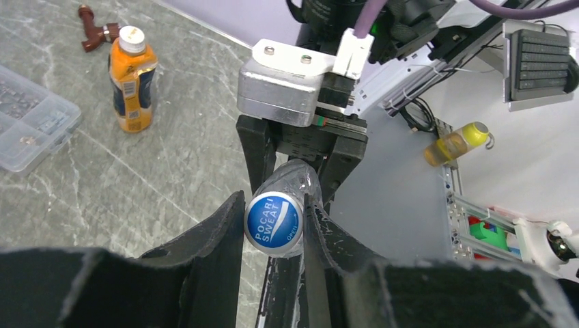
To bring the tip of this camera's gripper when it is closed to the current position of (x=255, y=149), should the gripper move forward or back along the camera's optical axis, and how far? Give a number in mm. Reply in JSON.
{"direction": "forward", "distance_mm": 72}

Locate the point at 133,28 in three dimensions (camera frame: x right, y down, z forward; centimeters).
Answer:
(-20.6, -18.2, 38.6)

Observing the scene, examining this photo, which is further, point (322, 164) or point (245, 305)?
point (322, 164)

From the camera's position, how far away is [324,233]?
96mm

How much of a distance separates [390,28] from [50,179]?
529 millimetres

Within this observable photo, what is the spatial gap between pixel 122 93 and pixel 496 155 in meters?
1.627

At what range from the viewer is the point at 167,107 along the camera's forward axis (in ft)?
1.973

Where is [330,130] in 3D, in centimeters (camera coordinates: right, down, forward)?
(2.9, -2.4, 20.2)

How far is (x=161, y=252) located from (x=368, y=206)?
0.692 metres

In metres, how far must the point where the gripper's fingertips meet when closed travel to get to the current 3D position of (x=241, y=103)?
0.054

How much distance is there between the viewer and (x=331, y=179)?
22.8 cm

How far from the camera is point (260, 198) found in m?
0.129

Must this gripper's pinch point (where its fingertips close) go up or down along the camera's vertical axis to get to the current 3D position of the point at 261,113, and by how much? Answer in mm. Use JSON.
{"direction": "up", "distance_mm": 45}

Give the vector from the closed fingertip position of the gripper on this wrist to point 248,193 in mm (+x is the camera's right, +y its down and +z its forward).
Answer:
(-76, 38, 451)

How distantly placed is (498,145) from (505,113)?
0.810ft

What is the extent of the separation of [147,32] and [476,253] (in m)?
1.017

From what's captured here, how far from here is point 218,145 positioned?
2.023ft

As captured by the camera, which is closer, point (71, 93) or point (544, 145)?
point (71, 93)

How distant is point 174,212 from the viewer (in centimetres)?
52.2

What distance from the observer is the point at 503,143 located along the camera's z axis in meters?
1.364

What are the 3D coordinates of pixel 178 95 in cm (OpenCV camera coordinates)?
(-23.4, -15.0, 62.5)

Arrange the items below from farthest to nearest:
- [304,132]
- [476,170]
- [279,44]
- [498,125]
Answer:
[476,170] → [498,125] → [304,132] → [279,44]

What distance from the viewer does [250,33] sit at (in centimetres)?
80.4

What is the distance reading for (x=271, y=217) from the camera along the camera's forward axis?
13.0cm

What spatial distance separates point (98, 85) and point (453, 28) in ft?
2.064

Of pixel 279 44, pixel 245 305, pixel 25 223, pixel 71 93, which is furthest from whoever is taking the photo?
pixel 71 93

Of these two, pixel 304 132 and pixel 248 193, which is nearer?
pixel 304 132
